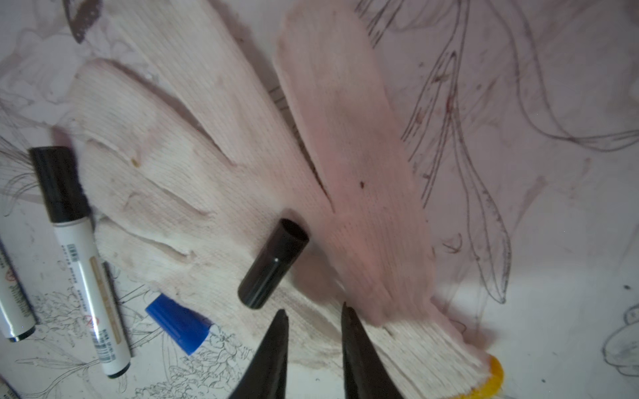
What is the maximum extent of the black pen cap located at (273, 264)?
4 centimetres
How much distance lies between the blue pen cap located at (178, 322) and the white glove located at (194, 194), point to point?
7 centimetres
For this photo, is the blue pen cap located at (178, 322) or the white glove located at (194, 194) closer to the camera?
the white glove
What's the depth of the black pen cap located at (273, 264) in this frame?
9 centimetres
